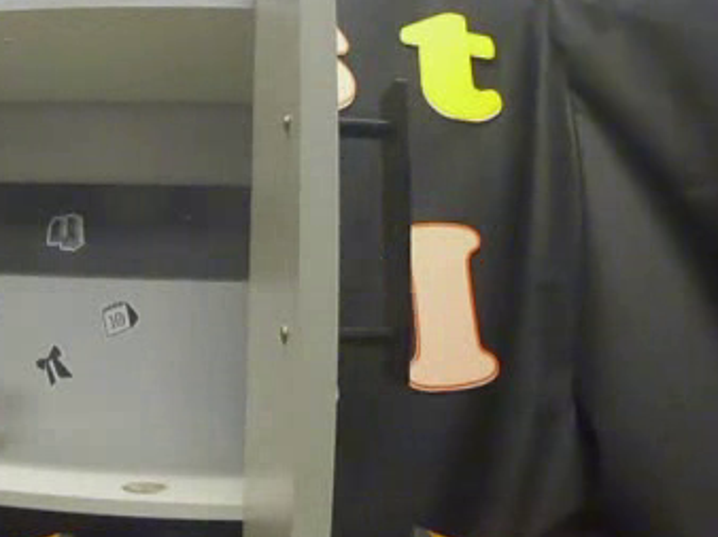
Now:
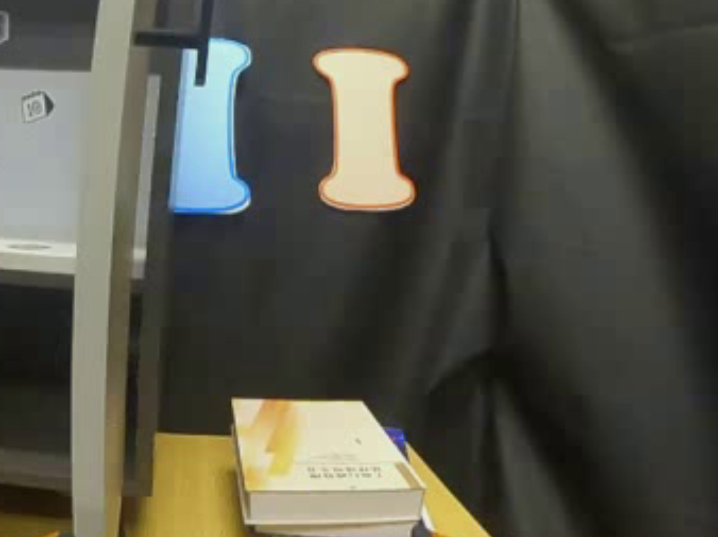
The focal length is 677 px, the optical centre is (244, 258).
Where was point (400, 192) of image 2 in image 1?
[484, 367]
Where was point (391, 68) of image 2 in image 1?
[464, 240]
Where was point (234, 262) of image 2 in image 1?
hidden
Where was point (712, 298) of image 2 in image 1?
out of view
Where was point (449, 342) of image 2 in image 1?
[541, 504]
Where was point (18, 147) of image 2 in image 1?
[102, 361]
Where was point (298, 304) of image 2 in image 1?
[392, 487]
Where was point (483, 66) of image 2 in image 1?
[550, 226]
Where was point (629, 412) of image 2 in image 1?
out of view
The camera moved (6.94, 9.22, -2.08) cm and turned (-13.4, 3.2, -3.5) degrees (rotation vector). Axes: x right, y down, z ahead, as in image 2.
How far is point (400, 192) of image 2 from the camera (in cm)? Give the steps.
Same point in image 1: (484, 367)
Lens distortion: too large to triangulate
Depth by eye ≈ 110.9 cm
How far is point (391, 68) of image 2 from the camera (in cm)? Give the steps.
Same point in image 1: (464, 240)
Lens distortion: too large to triangulate
Depth by eye ≈ 109.2 cm
